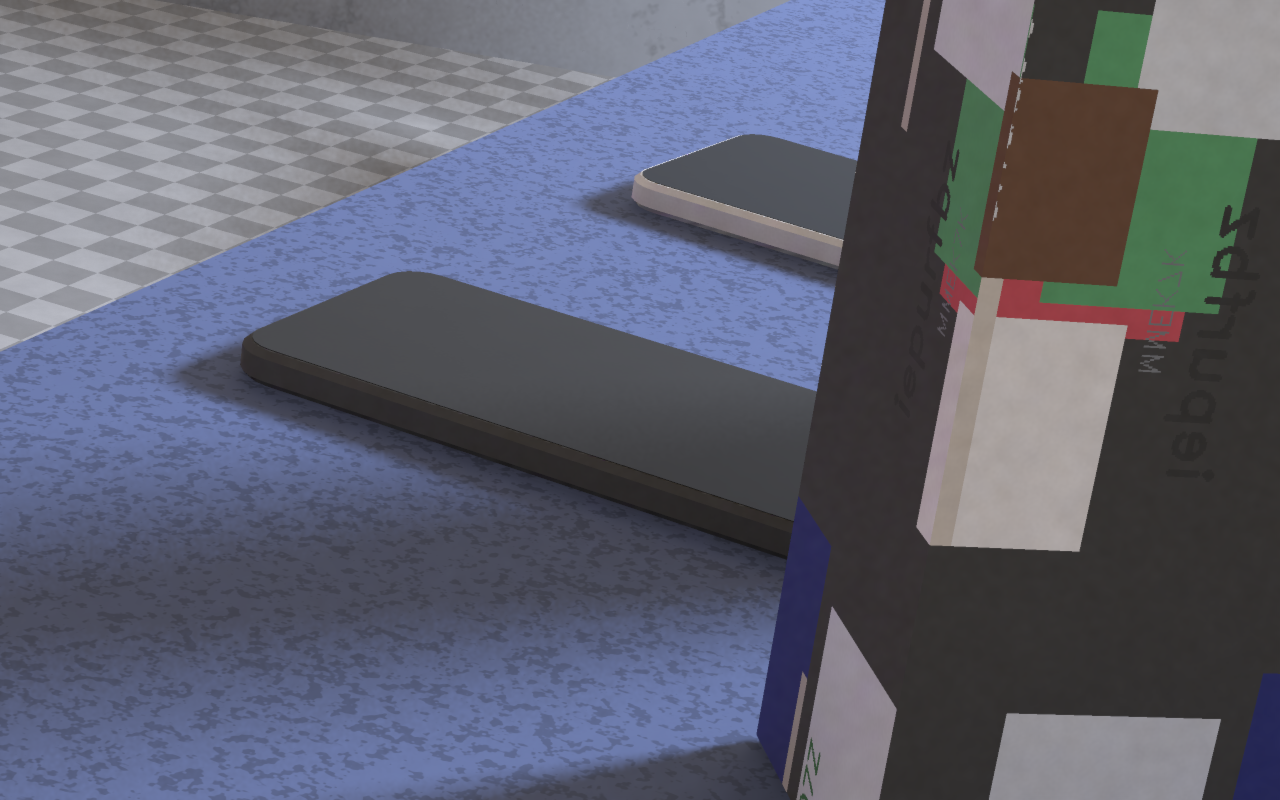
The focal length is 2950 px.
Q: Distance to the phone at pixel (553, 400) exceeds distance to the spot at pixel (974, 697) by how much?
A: Relative to the spot at pixel (974, 697), the phone at pixel (553, 400) is further back by 7.1 inches.
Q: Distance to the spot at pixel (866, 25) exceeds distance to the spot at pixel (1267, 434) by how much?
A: Relative to the spot at pixel (1267, 434), the spot at pixel (866, 25) is further back by 23.5 inches.
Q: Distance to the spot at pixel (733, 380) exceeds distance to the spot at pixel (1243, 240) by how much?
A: Relative to the spot at pixel (1243, 240), the spot at pixel (733, 380) is further back by 9.0 inches.
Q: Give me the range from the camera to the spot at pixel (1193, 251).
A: Seen from the camera, the spot at pixel (1193, 251) lies at a depth of 16.6 inches.
